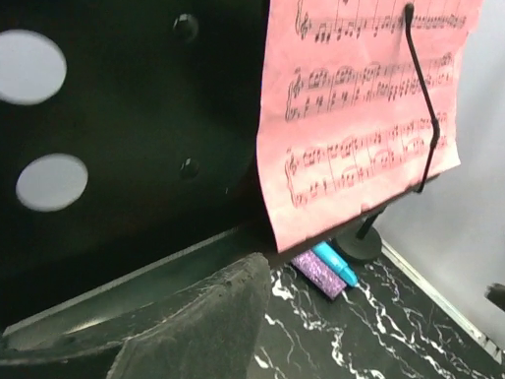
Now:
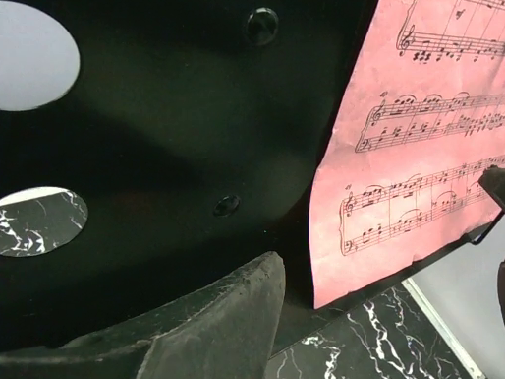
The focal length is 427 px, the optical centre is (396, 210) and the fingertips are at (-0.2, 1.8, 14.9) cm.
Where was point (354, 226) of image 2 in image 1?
[301, 182]
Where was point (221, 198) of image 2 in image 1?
[183, 164]
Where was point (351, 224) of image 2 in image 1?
[298, 181]
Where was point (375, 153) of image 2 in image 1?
[306, 120]
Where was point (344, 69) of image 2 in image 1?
[259, 56]
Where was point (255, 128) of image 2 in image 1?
[199, 106]
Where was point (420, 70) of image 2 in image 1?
[324, 48]
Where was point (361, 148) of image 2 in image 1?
[290, 117]
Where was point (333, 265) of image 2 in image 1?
[288, 215]
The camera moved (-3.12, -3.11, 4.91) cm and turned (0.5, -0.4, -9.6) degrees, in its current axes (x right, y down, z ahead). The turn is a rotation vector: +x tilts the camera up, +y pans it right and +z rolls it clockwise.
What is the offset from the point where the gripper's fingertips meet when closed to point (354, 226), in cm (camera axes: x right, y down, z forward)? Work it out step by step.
In image 1: (301, 182)
Lens distortion: small
With the camera's turn undone = (301, 182) rotated by (-0.5, 0.4, 9.6) degrees = (310, 171)
Disparity in y = 171 - 226 = -55 px
Pixels from centre = 171 - 210 = -39 px
Depth = (focal length · move down - pixels from centre · move ahead) / disparity = (427 · (-3.11) - (-39) · 4.91) / (-55) = (-1327.97 - (-191.49)) / (-55) = -1136.48 / (-55) = 20.7 cm
Right of the camera = (x - centre x) · depth / focal length = (354 - 396) · 20.7 / 427 = -2.0 cm
Down from the camera = (y - centre y) · depth / focal length = (226 - 210) · 20.7 / 427 = 0.8 cm
Offset = (right, down, depth) - fingertips = (-2.0, 0.8, 20.7) - (-0.2, 1.8, 14.9) = (-1.8, -1.0, 5.8) cm
Between the fingers? no
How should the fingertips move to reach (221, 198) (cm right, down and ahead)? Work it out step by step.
In image 1: (183, 164)
Lens distortion: small
With the camera's turn undone = (183, 164) rotated by (-0.5, 0.4, 9.6) degrees = (197, 133)
Disparity in y = 133 - 198 = -65 px
Pixels from centre = 133 - 210 = -77 px
Depth = (focal length · move down - pixels from centre · move ahead) / disparity = (427 · (-3.11) - (-77) · 4.91) / (-65) = (-1327.97 - (-378.07)) / (-65) = -949.9 / (-65) = 14.6 cm
Right of the camera = (x - centre x) · depth / focal length = (221 - 396) · 14.6 / 427 = -6.0 cm
Down from the camera = (y - centre y) · depth / focal length = (198 - 210) · 14.6 / 427 = -0.4 cm
Offset = (right, down, depth) - fingertips = (-6.0, -0.4, 14.6) - (-0.2, 1.8, 14.9) = (-5.8, -2.2, -0.3) cm
Between the fingers? no
